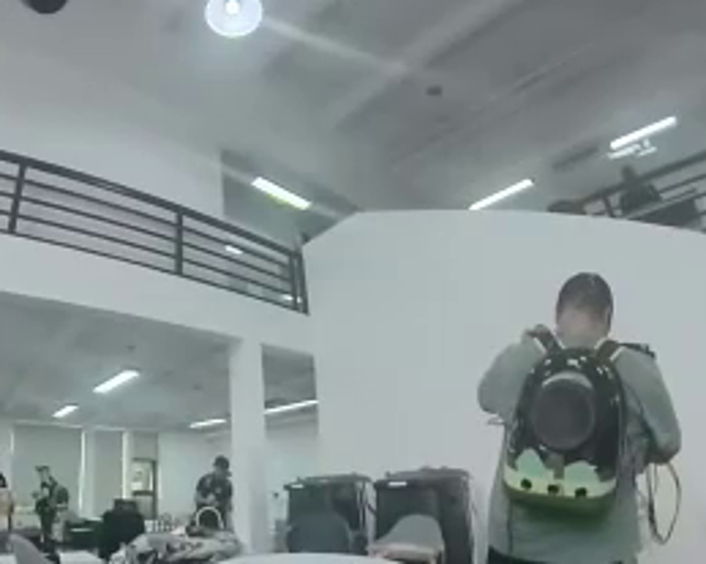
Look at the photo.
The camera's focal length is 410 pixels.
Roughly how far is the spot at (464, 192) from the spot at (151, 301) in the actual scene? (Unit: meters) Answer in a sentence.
That's roughly 4.89 metres.
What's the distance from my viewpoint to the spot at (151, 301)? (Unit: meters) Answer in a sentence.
The camera is 3.09 metres from the spot at (151, 301).
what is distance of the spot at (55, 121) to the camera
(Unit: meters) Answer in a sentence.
Its depth is about 3.18 metres.
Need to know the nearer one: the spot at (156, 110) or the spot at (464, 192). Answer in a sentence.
The spot at (156, 110) is the nearer one.
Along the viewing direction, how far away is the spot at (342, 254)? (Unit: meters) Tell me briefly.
4.50 metres or so.
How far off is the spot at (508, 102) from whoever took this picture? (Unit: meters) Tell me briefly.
About 5.45 metres.
